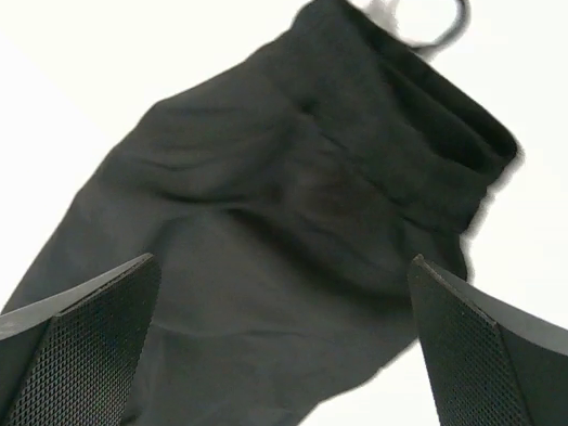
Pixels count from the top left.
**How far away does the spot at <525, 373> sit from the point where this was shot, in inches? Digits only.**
2.8

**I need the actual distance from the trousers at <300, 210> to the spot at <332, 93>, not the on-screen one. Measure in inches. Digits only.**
2.9

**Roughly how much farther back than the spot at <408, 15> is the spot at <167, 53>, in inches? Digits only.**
1.4

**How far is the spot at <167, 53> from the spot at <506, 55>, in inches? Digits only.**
7.5

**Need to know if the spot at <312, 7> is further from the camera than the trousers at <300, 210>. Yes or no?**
no

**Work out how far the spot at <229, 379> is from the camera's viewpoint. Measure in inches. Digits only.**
12.2

